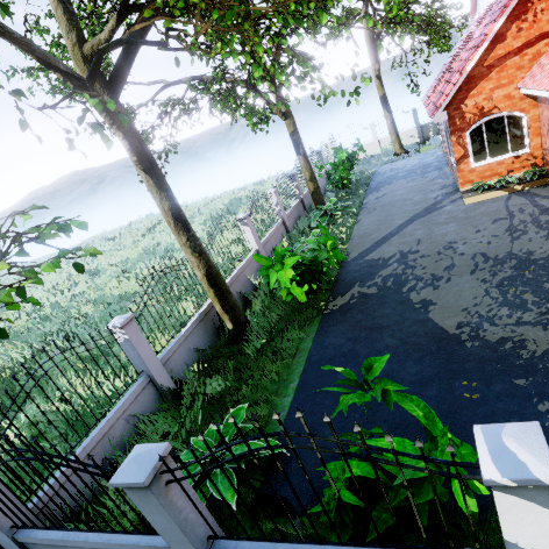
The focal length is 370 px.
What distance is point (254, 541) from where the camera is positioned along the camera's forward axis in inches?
152

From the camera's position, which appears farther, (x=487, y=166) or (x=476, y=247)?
(x=487, y=166)

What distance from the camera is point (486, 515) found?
14.1 feet

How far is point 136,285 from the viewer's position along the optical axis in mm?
18639

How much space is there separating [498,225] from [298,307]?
6.65 metres

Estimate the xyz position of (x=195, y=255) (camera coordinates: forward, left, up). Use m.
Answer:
(9.42, 1.88, 0.48)

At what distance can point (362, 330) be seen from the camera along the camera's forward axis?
8734 mm

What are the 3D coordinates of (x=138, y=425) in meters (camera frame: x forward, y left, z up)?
(7.77, 2.66, -3.01)

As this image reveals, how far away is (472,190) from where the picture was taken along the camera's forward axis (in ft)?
43.8

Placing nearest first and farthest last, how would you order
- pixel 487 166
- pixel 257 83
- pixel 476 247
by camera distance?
pixel 257 83
pixel 476 247
pixel 487 166

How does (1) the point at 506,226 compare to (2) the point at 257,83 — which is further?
(1) the point at 506,226

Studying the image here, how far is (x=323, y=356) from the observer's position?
845 cm

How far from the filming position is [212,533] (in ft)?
13.8

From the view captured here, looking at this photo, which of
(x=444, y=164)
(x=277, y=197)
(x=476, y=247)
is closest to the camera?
(x=476, y=247)

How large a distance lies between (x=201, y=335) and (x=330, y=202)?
33.4 ft

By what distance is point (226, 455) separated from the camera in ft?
20.0

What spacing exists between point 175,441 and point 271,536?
305cm

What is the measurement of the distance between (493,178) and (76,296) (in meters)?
21.0

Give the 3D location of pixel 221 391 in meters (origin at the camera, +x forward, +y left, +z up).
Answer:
(8.78, 1.18, -2.70)

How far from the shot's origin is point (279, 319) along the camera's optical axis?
1102 cm

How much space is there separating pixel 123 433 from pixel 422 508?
596 cm

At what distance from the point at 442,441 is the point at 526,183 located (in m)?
12.7

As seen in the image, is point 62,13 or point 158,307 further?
point 158,307
